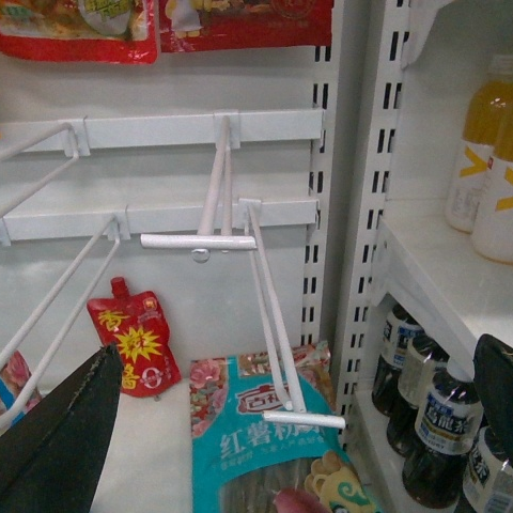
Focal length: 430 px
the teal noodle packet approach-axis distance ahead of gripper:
213 mm
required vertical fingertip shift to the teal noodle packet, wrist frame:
343 mm down
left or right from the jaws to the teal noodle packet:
Left
